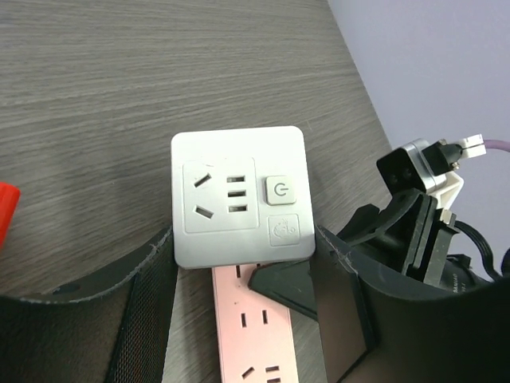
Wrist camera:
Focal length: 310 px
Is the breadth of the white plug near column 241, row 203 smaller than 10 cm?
yep
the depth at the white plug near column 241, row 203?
13.2 cm
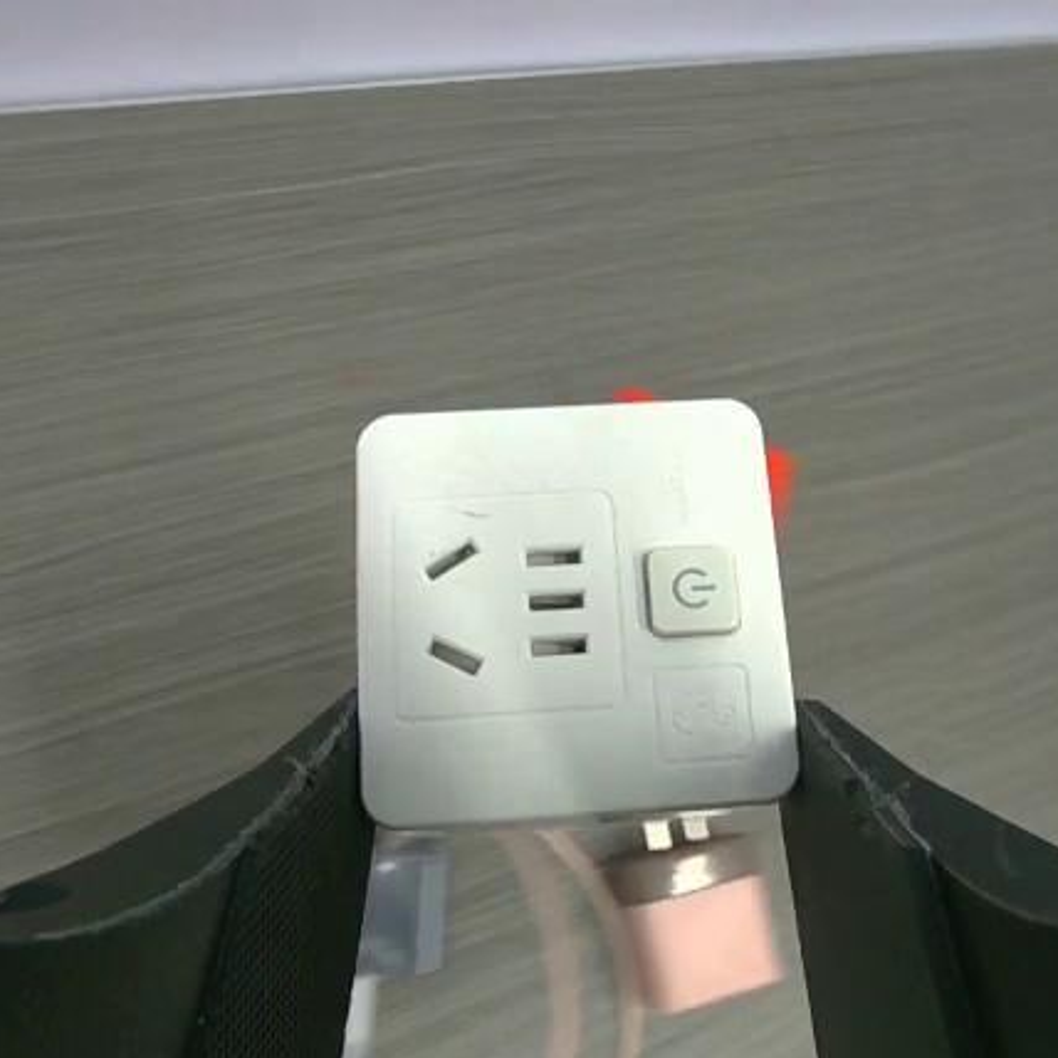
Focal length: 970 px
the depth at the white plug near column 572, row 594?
13.2 cm
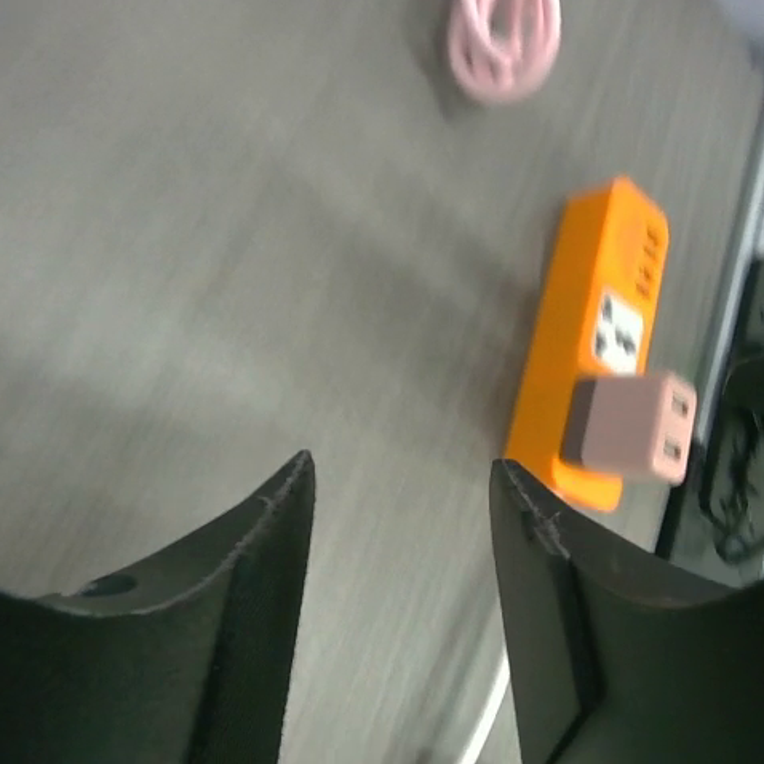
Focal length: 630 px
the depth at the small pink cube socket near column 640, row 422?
24.3 cm
